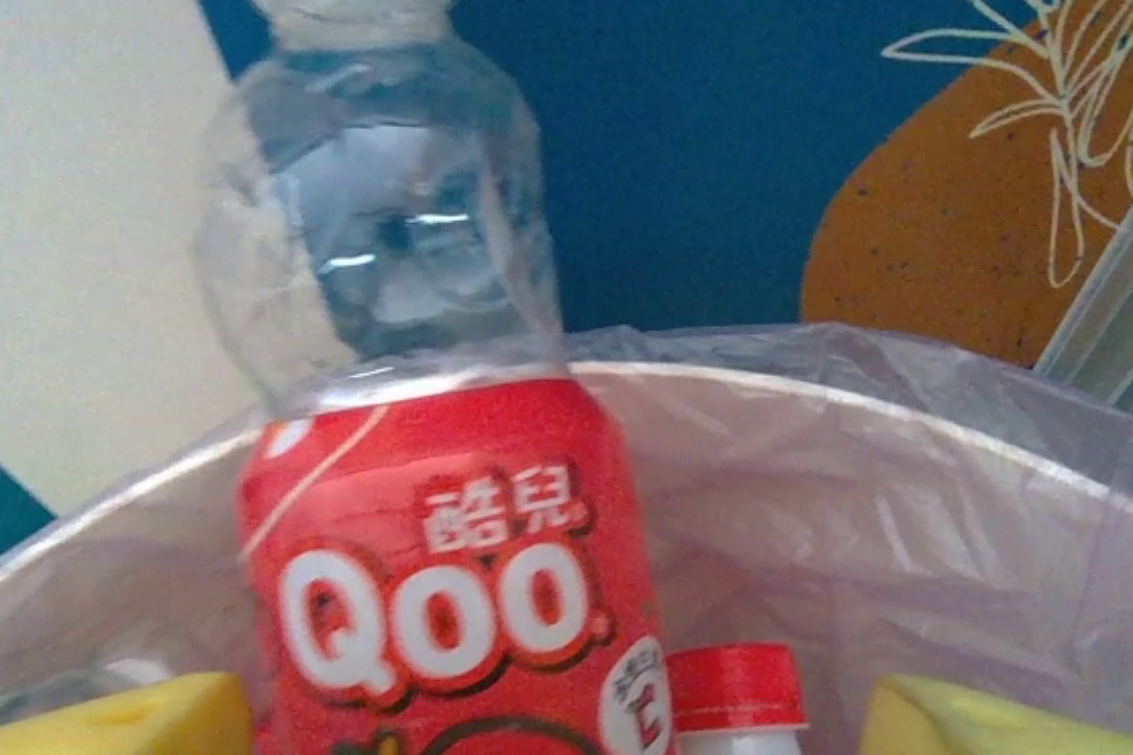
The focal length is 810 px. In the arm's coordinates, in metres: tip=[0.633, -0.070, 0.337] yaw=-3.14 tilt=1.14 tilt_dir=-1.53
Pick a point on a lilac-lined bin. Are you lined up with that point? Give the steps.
Lilac-lined bin: pixel (958, 451)
Going straight down, the gripper lands at: (561, 738)
Offset right in the picture ≈ 0.065 m
Offset up in the picture ≈ 0.048 m
Picture right, in the arm's axes = (cos(yaw), sin(yaw)) = (cos(-3.14), sin(-3.14)) = (-1.000, -0.002)
Picture up, in the arm's axes = (-sin(yaw), cos(yaw)) = (0.002, -1.000)
Move = offset right × picture right + offset up × picture up = 0.065 × (-1.000, -0.002) + 0.048 × (0.002, -1.000) = (-0.065, -0.048) m
Goal = tip + move = (0.633, -0.070) + (-0.065, -0.048) = (0.568, -0.118) m
Length of the move = √((-0.065)² + (-0.048)²) = 0.081 m
Lined up (within 0.02 m)? 0.081 ≥ 0.02, so no
